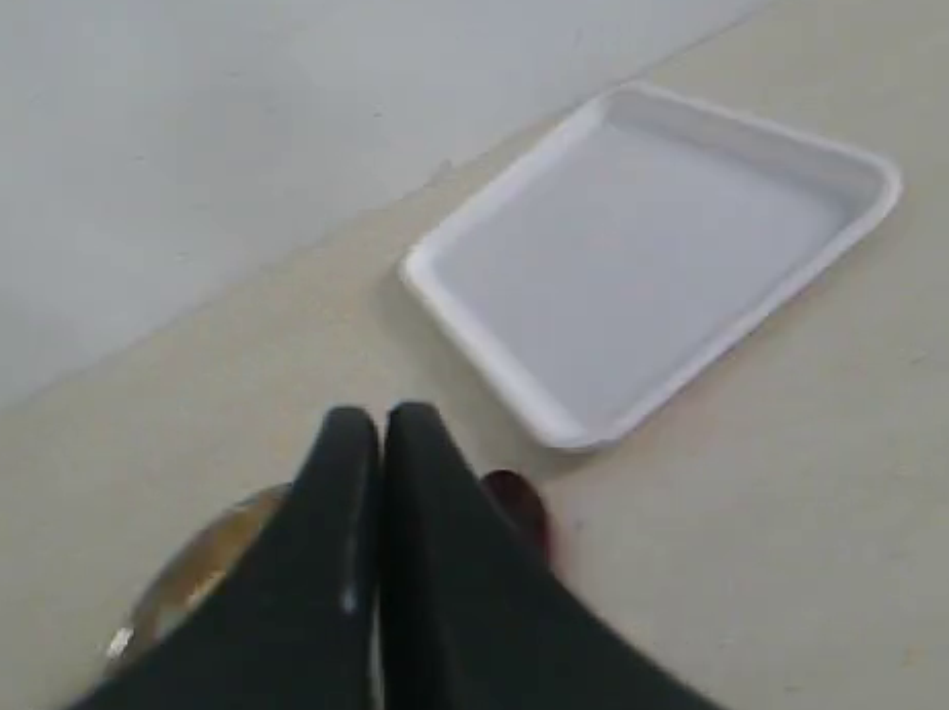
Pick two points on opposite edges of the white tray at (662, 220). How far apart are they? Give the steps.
Real span: about 19.5 cm
Edges: (481, 372), (778, 125)
Span in the image = sqrt((778 - 481)^2 + (372 - 125)^2) = 386 px
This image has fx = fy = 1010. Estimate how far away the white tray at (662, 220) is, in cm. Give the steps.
Depth = focal length * real span / span in the image = 1010 * 19.5 / 386 = 51.0 cm
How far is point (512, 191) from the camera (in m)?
0.652
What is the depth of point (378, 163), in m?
0.727
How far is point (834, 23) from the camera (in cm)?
58.5
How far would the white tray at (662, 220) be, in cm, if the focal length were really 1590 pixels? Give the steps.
Depth = focal length * real span / span in the image = 1590 * 19.5 / 386 = 80.3 cm
